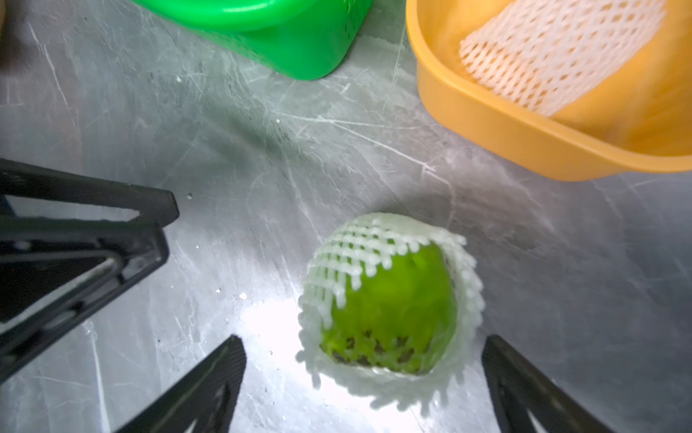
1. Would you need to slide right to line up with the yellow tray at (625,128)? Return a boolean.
true
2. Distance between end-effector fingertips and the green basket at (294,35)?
152mm
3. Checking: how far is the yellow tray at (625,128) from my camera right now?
156mm
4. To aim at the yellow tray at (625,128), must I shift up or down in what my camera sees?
up
